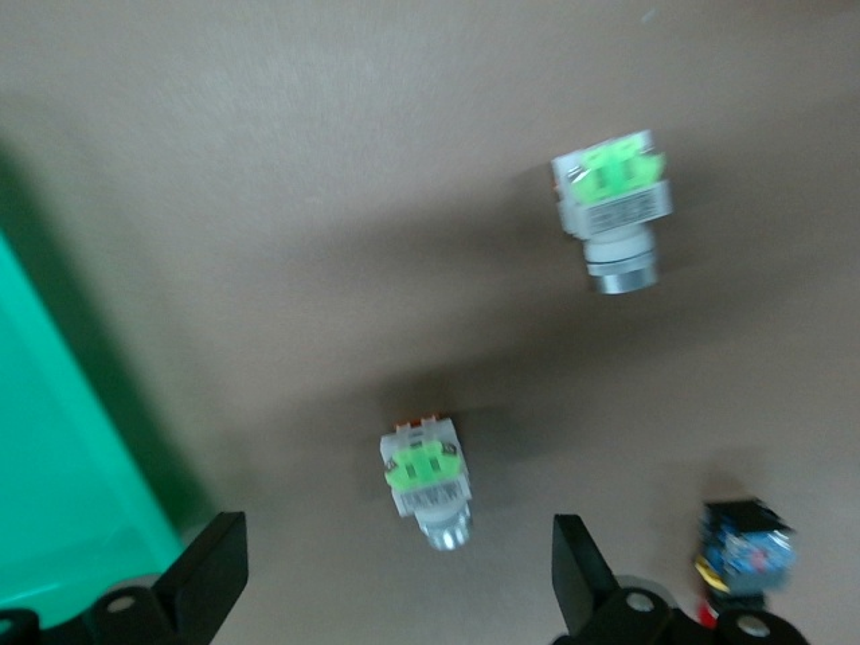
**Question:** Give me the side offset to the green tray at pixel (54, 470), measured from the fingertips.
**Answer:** left by 18.3 cm

